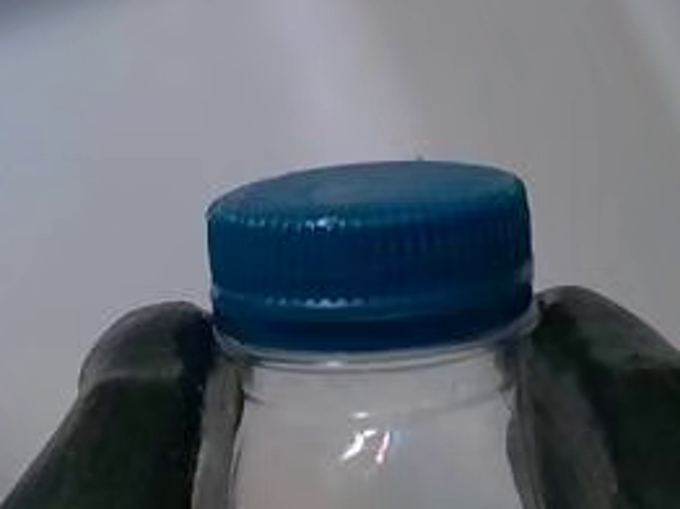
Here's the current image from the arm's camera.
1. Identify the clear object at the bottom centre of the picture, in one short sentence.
It is the neck of a transparent bottle.
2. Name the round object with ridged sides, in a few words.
a blue bottle cap
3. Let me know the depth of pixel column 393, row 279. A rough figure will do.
The depth of pixel column 393, row 279 is 83mm.
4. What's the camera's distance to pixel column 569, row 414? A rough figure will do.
Measured from the camera, pixel column 569, row 414 is 80mm away.
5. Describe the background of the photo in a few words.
a plain, blurry grey surface
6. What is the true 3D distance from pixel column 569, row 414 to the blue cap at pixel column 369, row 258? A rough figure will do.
The blue cap at pixel column 369, row 258 lies at a distance from pixel column 569, row 414 of about 19mm.
